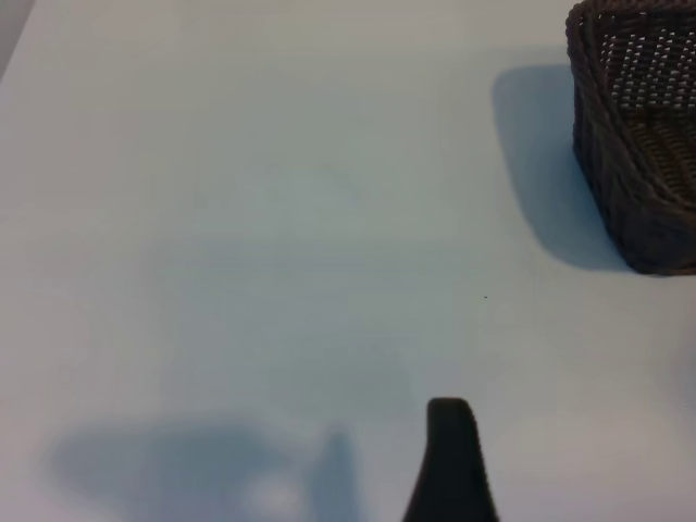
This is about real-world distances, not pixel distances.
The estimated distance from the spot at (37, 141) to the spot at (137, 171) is 7 cm.
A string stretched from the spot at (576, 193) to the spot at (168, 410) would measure 27 cm.
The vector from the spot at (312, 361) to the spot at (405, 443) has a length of 6 cm.
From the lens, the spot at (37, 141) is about 36 cm away.
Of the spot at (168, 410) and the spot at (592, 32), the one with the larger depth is the spot at (592, 32).
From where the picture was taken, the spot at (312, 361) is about 29 cm away.
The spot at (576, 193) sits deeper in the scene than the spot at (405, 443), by 9 cm.
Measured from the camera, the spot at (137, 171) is 35 cm away.
